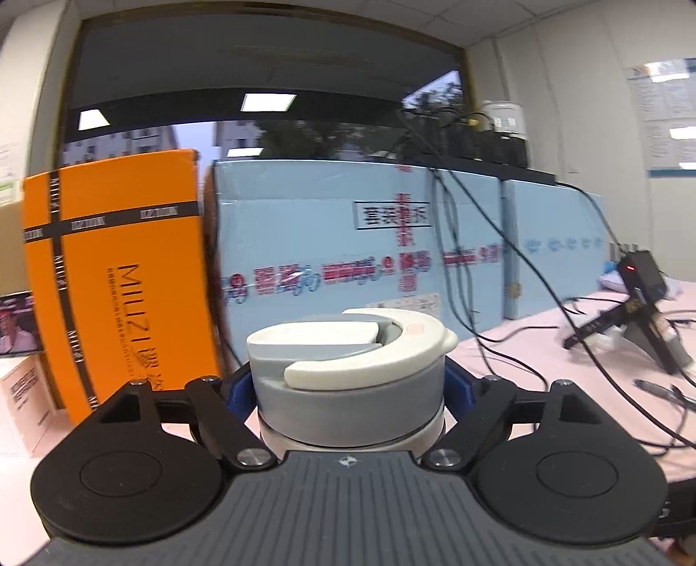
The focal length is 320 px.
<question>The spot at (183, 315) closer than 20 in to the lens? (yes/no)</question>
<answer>Yes.</answer>
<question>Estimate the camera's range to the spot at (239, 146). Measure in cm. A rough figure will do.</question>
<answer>Around 338 cm.</answer>
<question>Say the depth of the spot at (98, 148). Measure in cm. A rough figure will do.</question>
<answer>Around 264 cm.</answer>
